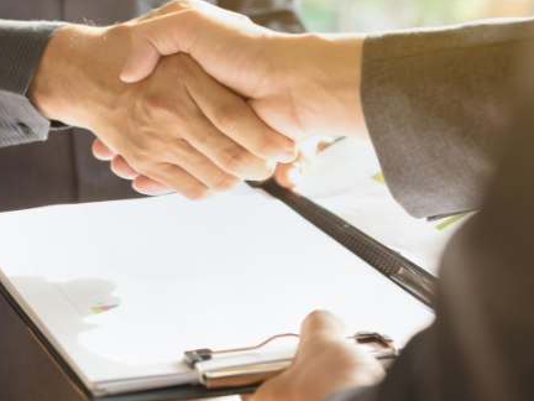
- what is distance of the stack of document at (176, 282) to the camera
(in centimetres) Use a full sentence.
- Looking through the camera, the stack of document at (176, 282) is about 49.0 centimetres away.
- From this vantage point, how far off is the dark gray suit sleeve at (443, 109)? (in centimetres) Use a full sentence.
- Measured from the camera, the dark gray suit sleeve at (443, 109) is 47.2 centimetres away.
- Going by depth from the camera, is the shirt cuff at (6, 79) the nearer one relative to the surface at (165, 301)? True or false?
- False.
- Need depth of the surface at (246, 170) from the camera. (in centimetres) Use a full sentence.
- The estimated depth of the surface at (246, 170) from the camera is 63.0 centimetres.
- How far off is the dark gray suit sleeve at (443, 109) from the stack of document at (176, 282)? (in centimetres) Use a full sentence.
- The direct distance between the stack of document at (176, 282) and the dark gray suit sleeve at (443, 109) works out to 19.3 centimetres.
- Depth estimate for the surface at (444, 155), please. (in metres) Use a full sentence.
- From where the picture was taken, the surface at (444, 155) is about 0.483 metres away.
